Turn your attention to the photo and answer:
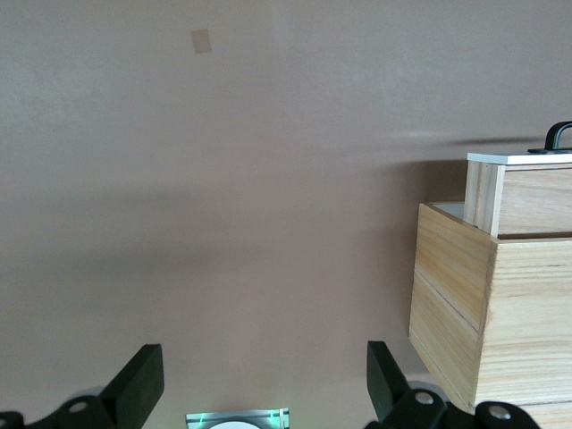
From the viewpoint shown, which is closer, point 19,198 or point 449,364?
point 449,364

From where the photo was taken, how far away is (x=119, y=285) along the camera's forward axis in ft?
1.895

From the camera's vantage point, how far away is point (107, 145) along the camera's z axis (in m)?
0.518

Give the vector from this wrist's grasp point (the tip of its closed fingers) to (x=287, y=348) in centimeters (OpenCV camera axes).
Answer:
(0.8, 17.3, 46.2)

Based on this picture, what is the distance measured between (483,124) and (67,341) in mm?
784

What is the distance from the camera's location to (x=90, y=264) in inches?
22.26

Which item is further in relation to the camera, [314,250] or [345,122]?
[314,250]

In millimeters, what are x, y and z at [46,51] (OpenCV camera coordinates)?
(-340, -234, 481)

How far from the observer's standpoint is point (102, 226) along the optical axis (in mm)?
550

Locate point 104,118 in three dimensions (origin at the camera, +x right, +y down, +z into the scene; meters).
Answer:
(-0.273, -0.148, 0.508)

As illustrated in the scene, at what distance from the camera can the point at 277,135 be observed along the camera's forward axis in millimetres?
527

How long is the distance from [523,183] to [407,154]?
0.544ft

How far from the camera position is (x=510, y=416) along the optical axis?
92mm

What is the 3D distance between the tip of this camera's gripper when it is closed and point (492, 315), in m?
0.329

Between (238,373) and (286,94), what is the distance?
0.492 metres

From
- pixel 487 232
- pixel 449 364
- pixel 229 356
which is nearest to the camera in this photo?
pixel 487 232

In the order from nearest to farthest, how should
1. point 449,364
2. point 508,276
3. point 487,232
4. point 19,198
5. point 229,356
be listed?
1. point 508,276
2. point 487,232
3. point 449,364
4. point 19,198
5. point 229,356

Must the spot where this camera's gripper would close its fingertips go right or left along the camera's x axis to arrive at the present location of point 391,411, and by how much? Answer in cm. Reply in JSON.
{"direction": "right", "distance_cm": 4.0}

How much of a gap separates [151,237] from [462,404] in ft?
1.658

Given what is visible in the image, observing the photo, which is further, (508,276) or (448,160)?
(448,160)

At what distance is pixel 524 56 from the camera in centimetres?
51.4

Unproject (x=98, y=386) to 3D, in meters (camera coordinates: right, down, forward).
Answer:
(-0.346, 0.307, 0.625)

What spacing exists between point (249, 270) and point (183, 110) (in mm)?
272

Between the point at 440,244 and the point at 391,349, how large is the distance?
248 millimetres

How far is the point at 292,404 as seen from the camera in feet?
2.163

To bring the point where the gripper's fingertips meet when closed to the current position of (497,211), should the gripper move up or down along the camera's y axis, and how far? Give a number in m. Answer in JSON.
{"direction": "up", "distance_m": 0.070}

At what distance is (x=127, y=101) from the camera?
503 mm
